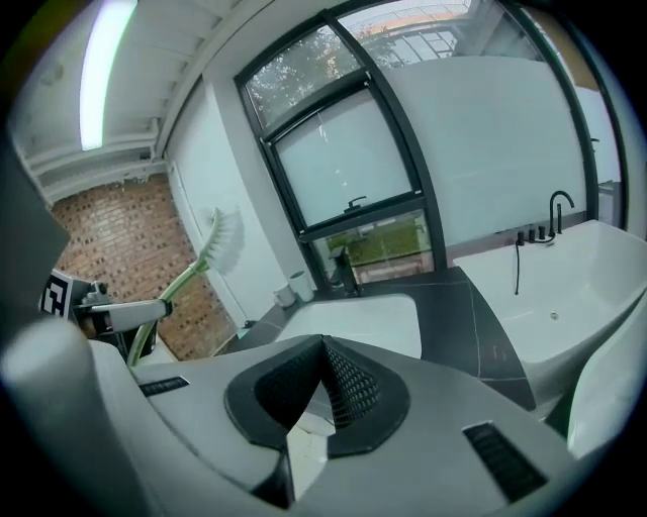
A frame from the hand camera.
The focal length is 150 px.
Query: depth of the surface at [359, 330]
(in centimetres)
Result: 45.3 centimetres
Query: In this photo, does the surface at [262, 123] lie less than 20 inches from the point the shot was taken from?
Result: No
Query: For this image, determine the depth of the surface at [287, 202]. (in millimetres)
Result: 1282 millimetres
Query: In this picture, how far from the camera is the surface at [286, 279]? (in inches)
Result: 46.5 inches
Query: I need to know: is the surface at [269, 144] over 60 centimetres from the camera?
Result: Yes
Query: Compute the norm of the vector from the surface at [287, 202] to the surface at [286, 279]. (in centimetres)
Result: 66.9 centimetres
